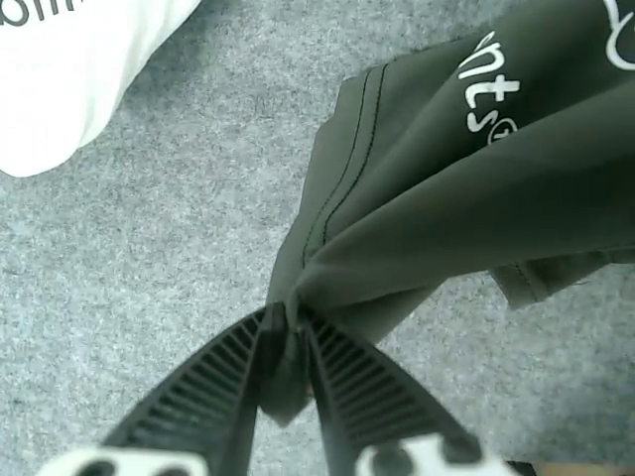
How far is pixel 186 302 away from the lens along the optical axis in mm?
188

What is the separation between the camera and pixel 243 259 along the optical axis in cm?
18.5

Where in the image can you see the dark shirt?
(446,219)

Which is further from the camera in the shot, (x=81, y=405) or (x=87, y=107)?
(x=81, y=405)

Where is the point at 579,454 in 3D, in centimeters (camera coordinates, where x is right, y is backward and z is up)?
(11.8, -19.6, -9.6)

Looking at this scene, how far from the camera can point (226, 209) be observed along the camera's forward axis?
0.184 meters

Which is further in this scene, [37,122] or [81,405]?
[81,405]

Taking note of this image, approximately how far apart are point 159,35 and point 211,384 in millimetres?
113

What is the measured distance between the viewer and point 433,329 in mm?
184

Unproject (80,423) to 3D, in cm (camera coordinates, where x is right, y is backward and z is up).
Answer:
(-10.3, -20.5, -8.6)

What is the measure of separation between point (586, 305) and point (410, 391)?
121mm

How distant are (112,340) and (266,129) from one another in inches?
4.38

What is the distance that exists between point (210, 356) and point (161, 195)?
3.89 inches

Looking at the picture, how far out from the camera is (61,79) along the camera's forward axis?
0.141 meters

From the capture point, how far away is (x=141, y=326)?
0.629 feet

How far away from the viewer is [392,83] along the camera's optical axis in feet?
0.530

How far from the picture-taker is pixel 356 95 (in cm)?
16.9

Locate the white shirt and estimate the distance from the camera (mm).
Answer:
(69, 80), 140 mm
